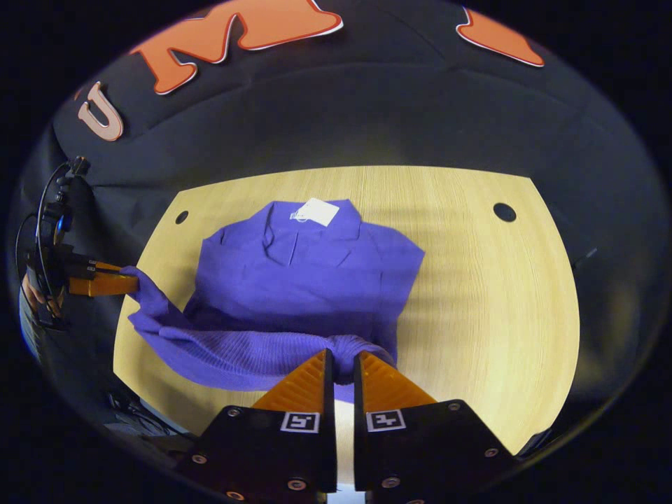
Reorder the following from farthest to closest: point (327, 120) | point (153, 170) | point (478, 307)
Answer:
1. point (153, 170)
2. point (327, 120)
3. point (478, 307)

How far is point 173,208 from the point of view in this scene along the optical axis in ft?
1.965

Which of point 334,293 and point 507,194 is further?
point 507,194

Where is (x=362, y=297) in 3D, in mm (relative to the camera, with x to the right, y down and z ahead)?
(39, 74, 319)

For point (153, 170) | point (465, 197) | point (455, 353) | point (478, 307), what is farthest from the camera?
point (153, 170)

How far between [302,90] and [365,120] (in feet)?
0.427

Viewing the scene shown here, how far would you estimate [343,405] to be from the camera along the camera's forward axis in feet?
0.763

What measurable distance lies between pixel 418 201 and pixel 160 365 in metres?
0.661

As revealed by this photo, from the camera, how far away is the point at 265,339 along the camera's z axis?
0.153 metres

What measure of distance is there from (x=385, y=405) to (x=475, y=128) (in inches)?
18.68

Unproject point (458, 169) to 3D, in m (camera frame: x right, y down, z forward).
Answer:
(0.294, -0.229, 0.452)

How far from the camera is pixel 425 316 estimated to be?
29.0cm

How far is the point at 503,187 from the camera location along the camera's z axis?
1.309 feet

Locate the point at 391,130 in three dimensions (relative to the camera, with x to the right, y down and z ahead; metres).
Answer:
(0.106, -0.262, 0.361)

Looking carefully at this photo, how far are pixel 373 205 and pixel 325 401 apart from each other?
0.404m

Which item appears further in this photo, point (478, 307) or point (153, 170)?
point (153, 170)

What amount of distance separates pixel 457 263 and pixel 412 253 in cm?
7.9

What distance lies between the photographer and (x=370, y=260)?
354mm

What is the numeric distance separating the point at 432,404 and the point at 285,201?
49.3 centimetres

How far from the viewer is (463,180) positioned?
42.8 centimetres

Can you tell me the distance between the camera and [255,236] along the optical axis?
42.3 cm

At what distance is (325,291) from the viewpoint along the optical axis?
34.0cm

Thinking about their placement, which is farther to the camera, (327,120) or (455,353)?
(327,120)
